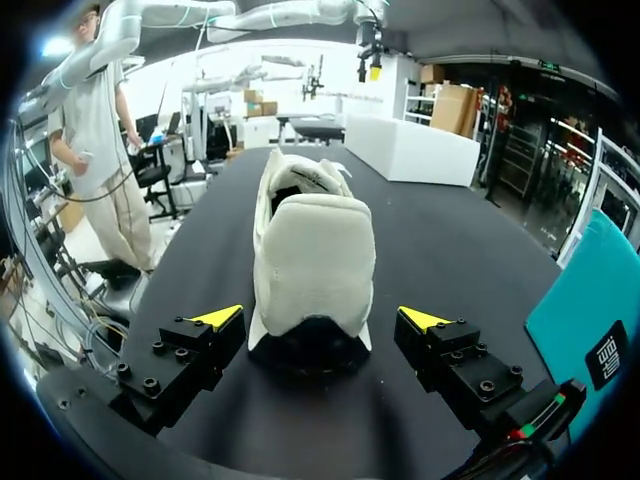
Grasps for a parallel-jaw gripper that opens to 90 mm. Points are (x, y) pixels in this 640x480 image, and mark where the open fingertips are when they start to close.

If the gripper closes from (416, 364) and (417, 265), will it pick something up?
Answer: No

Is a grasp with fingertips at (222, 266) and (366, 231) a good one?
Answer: Yes

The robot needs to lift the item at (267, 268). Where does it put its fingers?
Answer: [[250, 252], [385, 263]]

